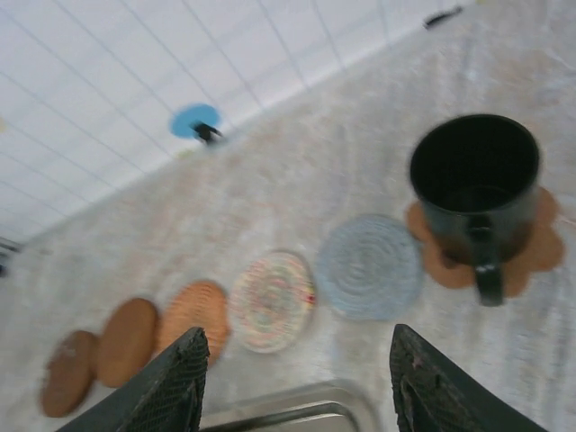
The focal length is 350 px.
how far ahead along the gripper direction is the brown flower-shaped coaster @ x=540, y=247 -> Along the tool axis, the brown flower-shaped coaster @ x=540, y=247 sits beyond the tool tip by 16.9 centimeters.
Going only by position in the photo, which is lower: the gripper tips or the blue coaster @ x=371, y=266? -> In the photo, the gripper tips appear lower than the blue coaster @ x=371, y=266.
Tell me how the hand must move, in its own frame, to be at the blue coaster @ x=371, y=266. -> The hand-frame displacement from the fingertips to the blue coaster @ x=371, y=266 is 7.1 centimeters to the right, 11.8 centimeters down and 21.2 centimeters forward.
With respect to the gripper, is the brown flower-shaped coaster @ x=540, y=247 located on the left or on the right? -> To bring the tool in line with the brown flower-shaped coaster @ x=540, y=247, nudge it right.
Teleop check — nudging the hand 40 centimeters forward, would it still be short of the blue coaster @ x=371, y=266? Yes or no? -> no
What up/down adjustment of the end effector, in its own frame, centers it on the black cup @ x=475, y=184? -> The gripper's vertical error to the black cup @ x=475, y=184, expressed in its own frame, is 3.7 centimeters down.
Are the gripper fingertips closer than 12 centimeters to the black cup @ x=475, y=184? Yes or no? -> no
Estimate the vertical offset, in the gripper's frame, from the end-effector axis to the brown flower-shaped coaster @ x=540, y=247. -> The TCP, moving up or down in the gripper's own frame to center on the brown flower-shaped coaster @ x=540, y=247, needs to go 7.0 centimeters down.
